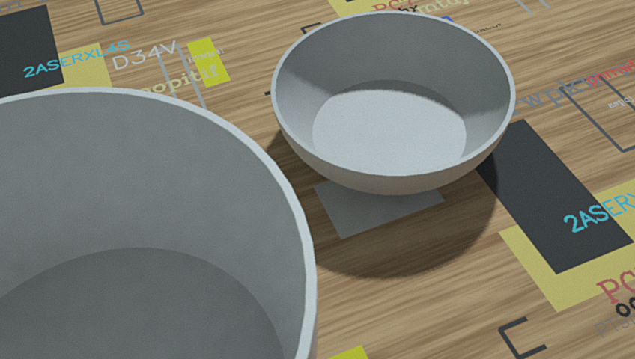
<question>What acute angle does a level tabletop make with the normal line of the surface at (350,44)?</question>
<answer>24°.</answer>
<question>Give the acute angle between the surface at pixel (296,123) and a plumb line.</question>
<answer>37°.</answer>
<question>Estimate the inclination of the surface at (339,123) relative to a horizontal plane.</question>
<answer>0°.</answer>
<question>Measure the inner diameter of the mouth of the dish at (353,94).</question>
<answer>9.1 cm.</answer>
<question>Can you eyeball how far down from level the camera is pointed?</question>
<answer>50°.</answer>
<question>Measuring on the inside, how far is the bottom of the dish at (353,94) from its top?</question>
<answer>2.6 cm.</answer>
